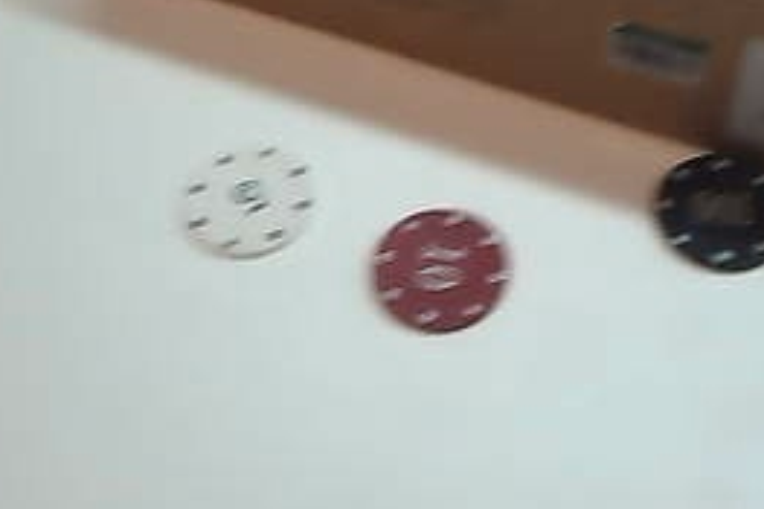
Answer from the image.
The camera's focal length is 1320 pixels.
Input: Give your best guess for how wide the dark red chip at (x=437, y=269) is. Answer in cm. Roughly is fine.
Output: 4
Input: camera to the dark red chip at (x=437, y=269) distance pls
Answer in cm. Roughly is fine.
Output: 36
